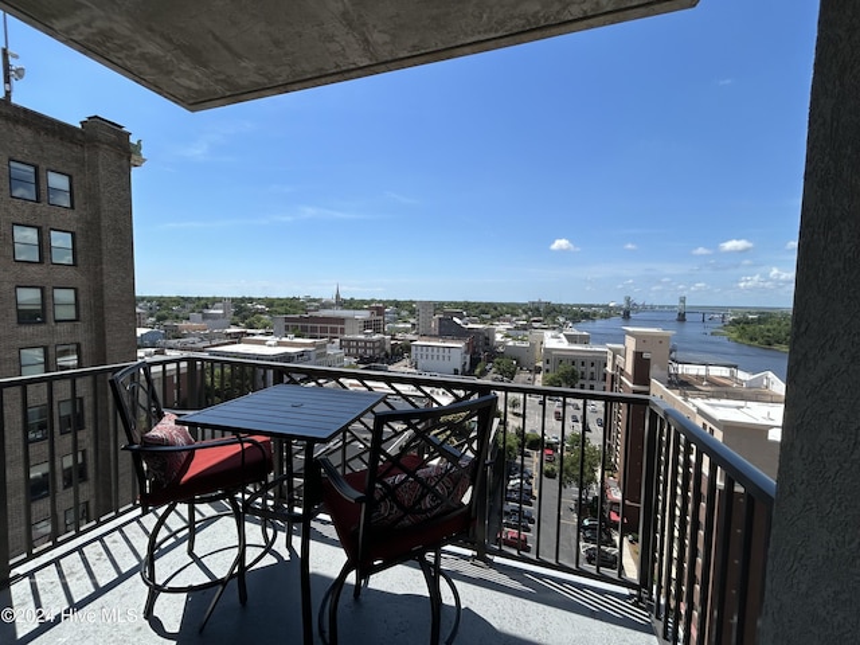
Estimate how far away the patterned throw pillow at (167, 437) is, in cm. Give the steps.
Opposite edges: (166, 412), (166, 486)
Physical span ≈ 32.2 cm
Apparent span = 486 - 412 = 74 px
Focal length ≈ 390 px
Depth = focal length × physical span / apparent span = 390 × 32.2 / 74 = 169.7 cm
